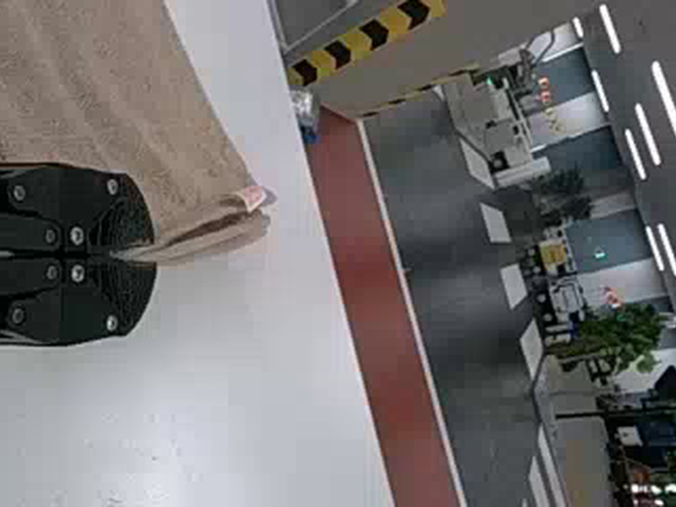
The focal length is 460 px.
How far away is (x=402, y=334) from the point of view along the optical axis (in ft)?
9.307

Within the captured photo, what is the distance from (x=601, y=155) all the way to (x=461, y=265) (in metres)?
9.722

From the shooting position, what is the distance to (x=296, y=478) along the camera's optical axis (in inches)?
12.53

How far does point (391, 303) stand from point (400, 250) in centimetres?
49.2

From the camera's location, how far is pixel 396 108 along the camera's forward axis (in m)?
4.088

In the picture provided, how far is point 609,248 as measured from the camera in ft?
40.174

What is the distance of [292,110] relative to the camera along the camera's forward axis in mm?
445

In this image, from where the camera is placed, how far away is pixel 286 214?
0.391m

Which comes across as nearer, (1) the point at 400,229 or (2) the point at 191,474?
(2) the point at 191,474

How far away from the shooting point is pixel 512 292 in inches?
254.54

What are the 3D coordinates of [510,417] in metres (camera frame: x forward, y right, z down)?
(4.456, 1.629, 1.558)

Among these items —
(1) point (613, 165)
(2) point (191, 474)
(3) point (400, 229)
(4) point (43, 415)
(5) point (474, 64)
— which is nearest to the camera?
(4) point (43, 415)

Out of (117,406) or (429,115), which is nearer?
(117,406)

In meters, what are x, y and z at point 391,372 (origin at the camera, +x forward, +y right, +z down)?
(2.591, 0.296, 0.667)

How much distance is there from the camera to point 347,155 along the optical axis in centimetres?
290.6

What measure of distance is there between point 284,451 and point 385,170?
10.423 ft

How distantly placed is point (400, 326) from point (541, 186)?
1134.9 cm
